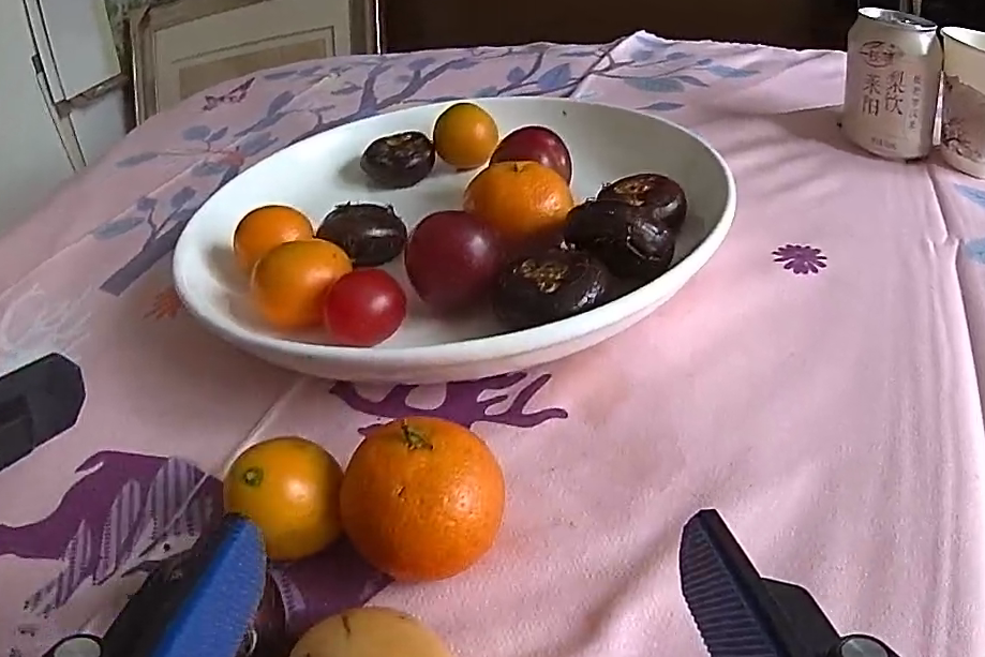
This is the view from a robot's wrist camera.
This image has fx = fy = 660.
Query: depth from camera for the orange @ [426, 490]
Result: ~0.161 meters
Query: The orange @ [426, 490] — how wide is it in reality?
Result: ~0.043 meters
Query: Need depth of the white dish @ [610, 142] from the camera.
Result: ~0.349 meters
Query: What's the distance from my viewpoint to the drink can @ [890, 49]?
Result: ~0.307 meters
